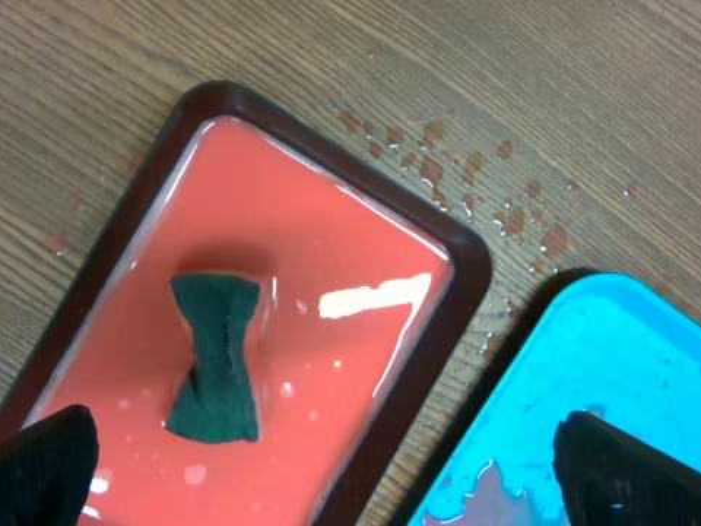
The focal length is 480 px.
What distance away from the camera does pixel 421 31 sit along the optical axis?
295mm

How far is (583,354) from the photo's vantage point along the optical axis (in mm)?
319

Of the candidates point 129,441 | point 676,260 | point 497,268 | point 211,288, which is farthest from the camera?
point 676,260

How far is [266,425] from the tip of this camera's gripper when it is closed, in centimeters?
19.9

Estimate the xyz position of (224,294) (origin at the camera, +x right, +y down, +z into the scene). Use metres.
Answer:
(-0.065, 0.016, 0.242)

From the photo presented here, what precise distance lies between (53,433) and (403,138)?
25.5cm

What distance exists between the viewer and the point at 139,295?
0.261 meters

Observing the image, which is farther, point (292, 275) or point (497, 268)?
point (497, 268)

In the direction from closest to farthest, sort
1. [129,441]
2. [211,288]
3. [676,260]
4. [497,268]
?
1. [211,288]
2. [129,441]
3. [497,268]
4. [676,260]

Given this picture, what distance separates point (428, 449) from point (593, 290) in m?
0.148

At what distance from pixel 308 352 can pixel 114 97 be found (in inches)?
7.26

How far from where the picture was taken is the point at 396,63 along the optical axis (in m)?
0.292

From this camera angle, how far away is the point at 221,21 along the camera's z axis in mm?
272

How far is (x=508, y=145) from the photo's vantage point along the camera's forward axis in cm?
30.7

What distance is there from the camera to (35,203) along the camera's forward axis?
0.255 metres

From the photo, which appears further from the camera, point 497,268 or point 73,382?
point 497,268

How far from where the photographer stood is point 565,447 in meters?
0.094

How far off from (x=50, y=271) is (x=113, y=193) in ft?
0.183

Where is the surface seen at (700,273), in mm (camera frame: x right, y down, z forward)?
(243, 8, 338)

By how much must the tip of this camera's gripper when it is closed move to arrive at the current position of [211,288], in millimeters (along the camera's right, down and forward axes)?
(-67, -21, 146)

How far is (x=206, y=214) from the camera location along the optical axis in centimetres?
26.7

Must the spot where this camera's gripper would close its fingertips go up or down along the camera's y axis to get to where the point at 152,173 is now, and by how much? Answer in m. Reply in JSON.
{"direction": "up", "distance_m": 0.082}

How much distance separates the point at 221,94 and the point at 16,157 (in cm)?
11.8

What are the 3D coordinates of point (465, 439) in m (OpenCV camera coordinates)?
(0.071, 0.110, 0.299)

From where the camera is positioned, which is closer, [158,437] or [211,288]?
[211,288]

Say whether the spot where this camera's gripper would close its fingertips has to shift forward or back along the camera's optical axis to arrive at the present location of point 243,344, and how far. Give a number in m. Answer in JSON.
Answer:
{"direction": "forward", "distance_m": 0.154}

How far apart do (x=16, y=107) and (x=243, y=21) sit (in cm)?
13.6
